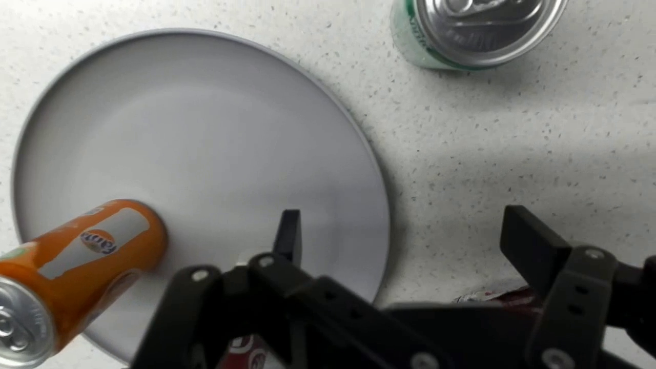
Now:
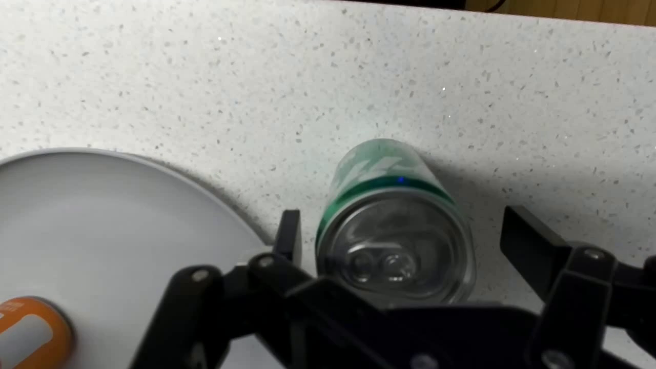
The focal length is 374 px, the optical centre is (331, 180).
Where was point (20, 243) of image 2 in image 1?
[109, 153]
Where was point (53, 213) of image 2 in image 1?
[134, 117]
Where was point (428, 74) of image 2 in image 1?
out of view
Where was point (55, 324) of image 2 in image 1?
[151, 222]
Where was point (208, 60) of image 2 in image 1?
out of view
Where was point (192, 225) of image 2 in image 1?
[264, 103]
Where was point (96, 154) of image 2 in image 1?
[168, 41]
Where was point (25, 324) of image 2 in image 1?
[129, 219]
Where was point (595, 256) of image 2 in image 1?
on the gripper
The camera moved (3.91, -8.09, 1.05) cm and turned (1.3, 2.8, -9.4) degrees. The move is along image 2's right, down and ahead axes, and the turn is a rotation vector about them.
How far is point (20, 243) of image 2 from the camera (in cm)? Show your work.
Match in image 1: (109, 153)
Lens distortion: small
Corrected for the turn = (109, 153) rotated by (-1.3, -2.8, 9.4) degrees = (91, 122)
Shift in y = 122 - 243 = -121 px
Pixels from centre = 122 - 180 = -58 px
Depth = (focal length * move down - pixels from centre * move ahead) / shift = (374 * (-8.09) - (-58) * 1.05) / (-121) = (-3025.66 - (-60.9)) / (-121) = -2964.76 / (-121) = 24.5 cm
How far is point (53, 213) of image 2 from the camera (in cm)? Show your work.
Match in image 1: (134, 117)
Lens distortion: small
Corrected for the turn = (134, 117) rotated by (-1.3, -2.8, 9.4) degrees = (124, 91)
Shift in y = 91 - 213 = -122 px
Pixels from centre = 91 - 180 = -89 px
Depth = (focal length * move down - pixels from centre * move ahead) / shift = (374 * (-8.09) - (-89) * 1.05) / (-122) = (-3025.66 - (-93.45)) / (-122) = -2932.21 / (-122) = 24.0 cm
